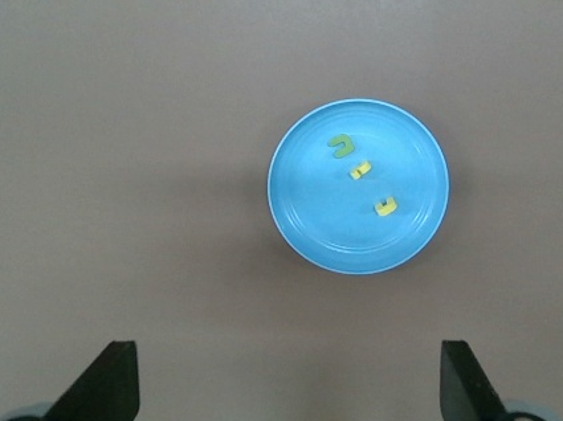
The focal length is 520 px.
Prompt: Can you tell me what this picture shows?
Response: A round blue plate holding one green piece and two yellow pieces sits on a plain greyish-brown surface, with two dark gripper fingers at the bottom edge.

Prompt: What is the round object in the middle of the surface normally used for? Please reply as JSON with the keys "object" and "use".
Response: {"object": "plate", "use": "holding or serving food"}

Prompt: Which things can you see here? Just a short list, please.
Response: Plate, small green and yellow pieces, gripper fingers

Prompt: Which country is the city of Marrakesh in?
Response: Marrakesh is in Morocco.

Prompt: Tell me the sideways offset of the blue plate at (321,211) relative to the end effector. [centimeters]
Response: right by 0.7 cm

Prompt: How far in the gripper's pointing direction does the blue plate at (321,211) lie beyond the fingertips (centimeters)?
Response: 41.7 cm

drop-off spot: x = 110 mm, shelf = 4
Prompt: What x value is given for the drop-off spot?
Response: 110 mm

